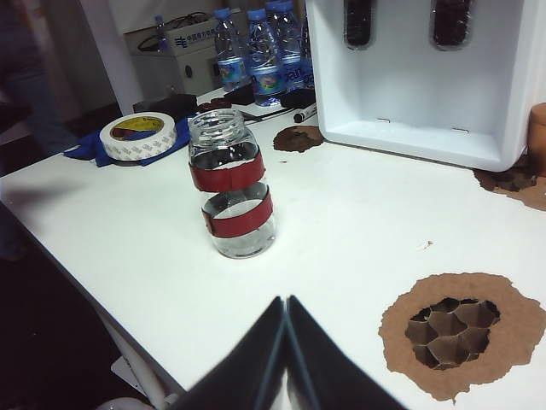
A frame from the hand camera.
the surface at (104, 368) or the surface at (416, 184) farther away ... the surface at (104, 368)
camera-to-surface at (501, 187) distance ... 15.6 inches
depth reading for the surface at (465, 284) ... 11.6 inches
sensor-to-surface at (37, 319) distance ... 54.4 inches
3D dist the surface at (501, 187) to the surface at (287, 63) ... 18.6 inches
